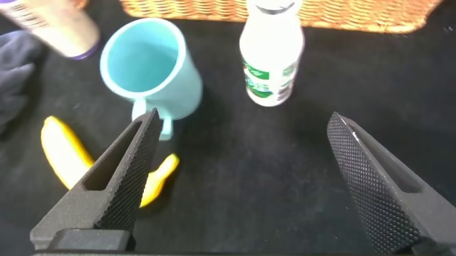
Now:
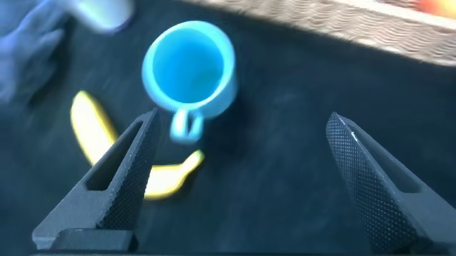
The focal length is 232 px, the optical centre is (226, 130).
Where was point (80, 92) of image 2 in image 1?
[51, 117]
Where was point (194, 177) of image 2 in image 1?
[173, 182]
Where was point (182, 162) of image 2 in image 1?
[156, 168]
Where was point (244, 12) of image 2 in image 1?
[202, 20]
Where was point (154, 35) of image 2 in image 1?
hidden
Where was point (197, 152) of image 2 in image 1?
[171, 156]
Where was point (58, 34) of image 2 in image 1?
[28, 68]
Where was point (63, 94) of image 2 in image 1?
[35, 124]
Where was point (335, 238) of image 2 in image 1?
[332, 224]
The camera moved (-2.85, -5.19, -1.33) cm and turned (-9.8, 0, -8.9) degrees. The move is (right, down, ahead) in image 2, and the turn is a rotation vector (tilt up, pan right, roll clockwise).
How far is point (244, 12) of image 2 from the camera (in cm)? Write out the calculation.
In image 1: (202, 20)
Lens distortion: small
With the camera's turn undone = (202, 20) rotated by (9.8, 0, 8.9) degrees = (222, -36)
Disparity in y = -36 - 12 = -48 px
Pixels from centre = -36 - 130 = -166 px
Depth = (focal length * move down - pixels from centre * move ahead) / disparity = (232 * (-5.19) - (-166) * (-1.33)) / (-48) = (-1204.08 - 220.78) / (-48) = -1424.86 / (-48) = 29.7 cm
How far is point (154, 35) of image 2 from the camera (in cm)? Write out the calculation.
In image 1: hidden, so can't triangulate
Depth ~ 31.0 cm
